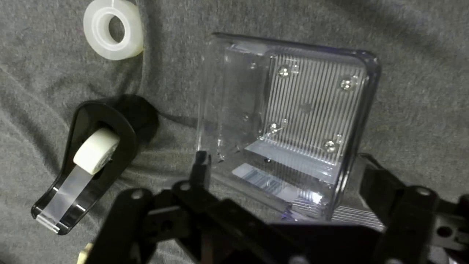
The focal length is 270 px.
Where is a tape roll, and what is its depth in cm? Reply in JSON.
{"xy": [135, 32], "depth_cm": 25.7}
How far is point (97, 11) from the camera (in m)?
0.252
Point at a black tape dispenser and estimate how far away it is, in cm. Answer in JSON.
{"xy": [136, 114], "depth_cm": 25.3}
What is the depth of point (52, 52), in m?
0.280
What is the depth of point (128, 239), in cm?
8.4
